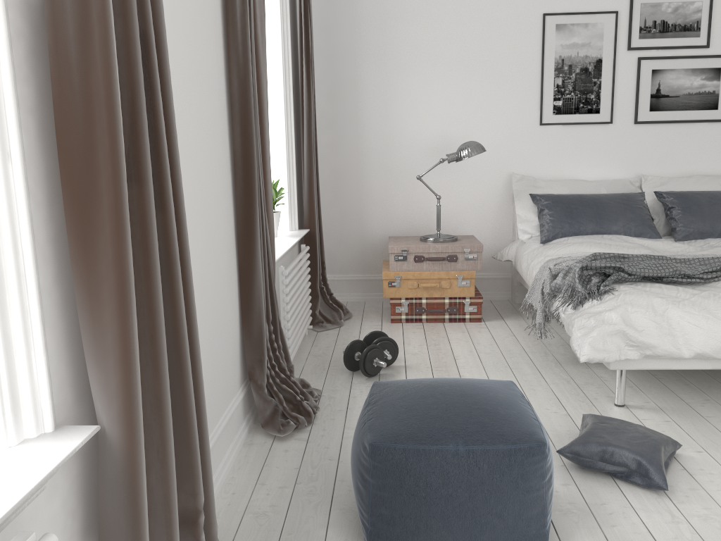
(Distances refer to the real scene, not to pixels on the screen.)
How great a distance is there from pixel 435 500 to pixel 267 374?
118 cm

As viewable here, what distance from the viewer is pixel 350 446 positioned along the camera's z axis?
256 cm

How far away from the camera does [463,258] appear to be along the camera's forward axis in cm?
429

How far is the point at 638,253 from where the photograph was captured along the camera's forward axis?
3921 millimetres

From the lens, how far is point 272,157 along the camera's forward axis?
162 inches

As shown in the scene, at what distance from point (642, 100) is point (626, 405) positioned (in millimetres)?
2784

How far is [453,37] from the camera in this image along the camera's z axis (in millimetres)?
4709

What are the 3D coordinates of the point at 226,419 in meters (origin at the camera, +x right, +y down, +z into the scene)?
(-0.51, 0.57, 2.38)

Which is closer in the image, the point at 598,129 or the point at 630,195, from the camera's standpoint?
the point at 630,195

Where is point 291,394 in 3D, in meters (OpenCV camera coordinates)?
(-0.31, 0.55, 2.78)

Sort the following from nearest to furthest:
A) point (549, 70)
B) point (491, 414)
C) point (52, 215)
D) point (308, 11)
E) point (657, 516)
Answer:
point (52, 215), point (491, 414), point (657, 516), point (308, 11), point (549, 70)

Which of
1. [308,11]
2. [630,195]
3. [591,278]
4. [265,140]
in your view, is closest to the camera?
[265,140]

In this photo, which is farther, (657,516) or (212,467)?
(212,467)

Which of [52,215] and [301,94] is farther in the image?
[301,94]

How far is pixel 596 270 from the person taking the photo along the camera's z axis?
3091 millimetres

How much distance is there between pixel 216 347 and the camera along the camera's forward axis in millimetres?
2294

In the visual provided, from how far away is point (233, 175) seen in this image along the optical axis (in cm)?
257

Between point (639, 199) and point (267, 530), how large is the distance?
3.55m

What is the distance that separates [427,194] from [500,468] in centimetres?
340

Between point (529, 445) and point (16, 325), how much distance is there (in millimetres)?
1323

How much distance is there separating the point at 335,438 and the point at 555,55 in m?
3.48

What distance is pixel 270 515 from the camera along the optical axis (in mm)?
2073

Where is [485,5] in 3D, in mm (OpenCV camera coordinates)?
(932, -1977, 4657)
